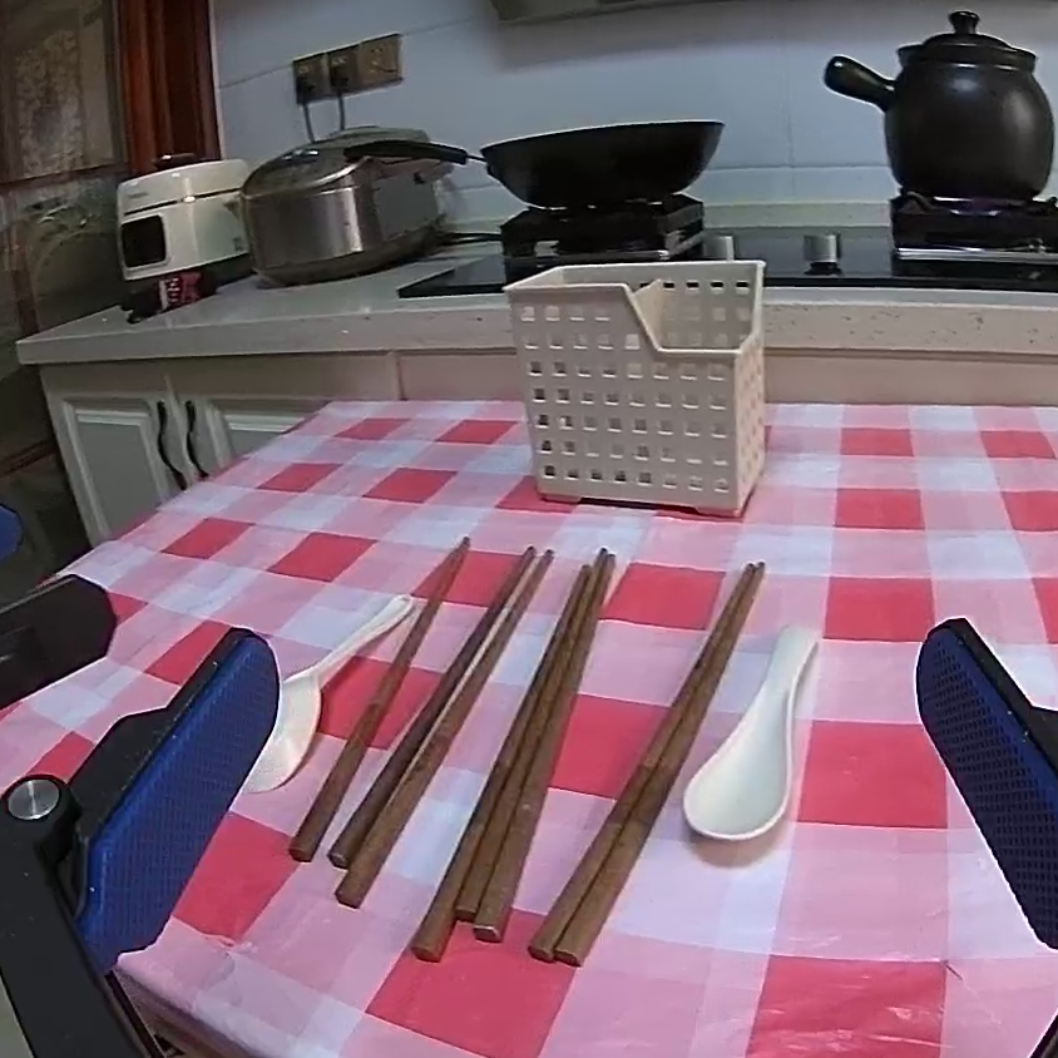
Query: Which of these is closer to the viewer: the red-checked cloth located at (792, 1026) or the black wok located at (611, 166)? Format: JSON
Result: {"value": "red-checked cloth"}
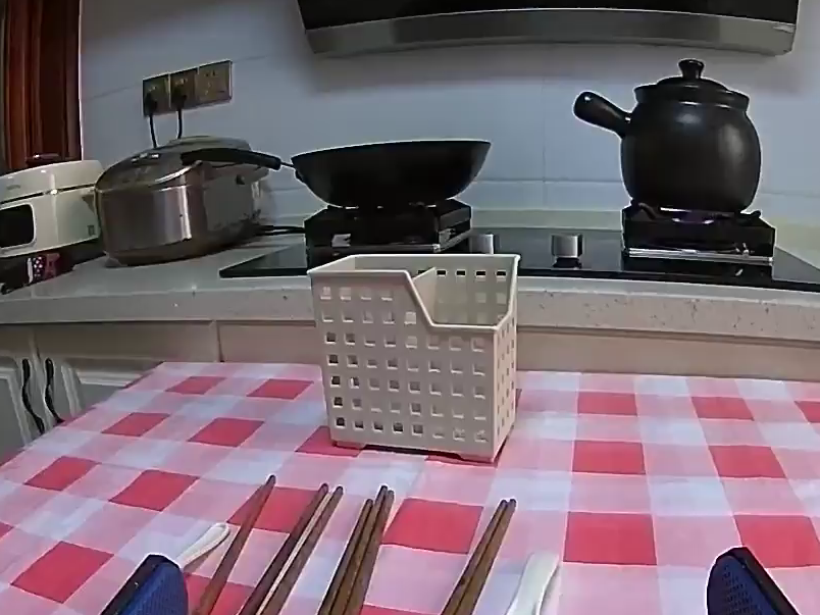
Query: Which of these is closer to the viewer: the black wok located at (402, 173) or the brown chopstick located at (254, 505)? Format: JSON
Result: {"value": "brown chopstick"}
